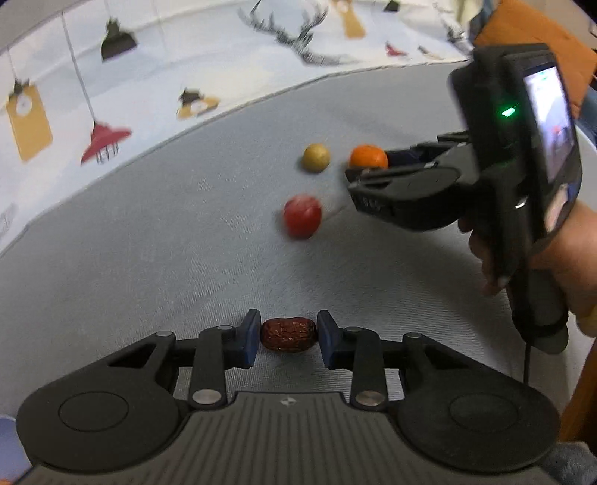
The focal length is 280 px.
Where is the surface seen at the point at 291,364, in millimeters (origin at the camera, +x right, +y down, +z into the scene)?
(0, 69, 155)

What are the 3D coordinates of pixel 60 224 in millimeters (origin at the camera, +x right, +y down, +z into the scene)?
(-248, -26, 222)

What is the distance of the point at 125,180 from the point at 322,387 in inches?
10.66

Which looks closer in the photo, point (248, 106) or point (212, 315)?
point (212, 315)

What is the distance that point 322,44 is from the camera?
1.389ft

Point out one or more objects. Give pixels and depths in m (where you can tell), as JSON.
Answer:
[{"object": "mandarin", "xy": [368, 155], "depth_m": 0.226}, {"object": "blue bowl", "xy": [6, 448]}, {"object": "wrinkled dark red date", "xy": [288, 335], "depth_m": 0.137}, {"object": "blurred red fruit", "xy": [302, 216], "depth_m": 0.200}]

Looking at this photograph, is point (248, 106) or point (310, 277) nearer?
point (310, 277)

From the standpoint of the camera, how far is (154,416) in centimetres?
4.9

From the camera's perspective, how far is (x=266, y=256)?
0.20m

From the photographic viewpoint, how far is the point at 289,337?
136 millimetres

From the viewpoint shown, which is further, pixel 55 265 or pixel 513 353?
pixel 55 265

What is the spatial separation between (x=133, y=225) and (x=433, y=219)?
0.757ft

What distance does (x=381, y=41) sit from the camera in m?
0.48

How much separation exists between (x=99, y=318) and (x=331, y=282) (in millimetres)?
176

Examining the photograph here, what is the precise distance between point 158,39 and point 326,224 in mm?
373

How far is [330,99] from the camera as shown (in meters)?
0.34

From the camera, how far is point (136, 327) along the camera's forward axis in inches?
6.56

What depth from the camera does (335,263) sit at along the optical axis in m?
0.19
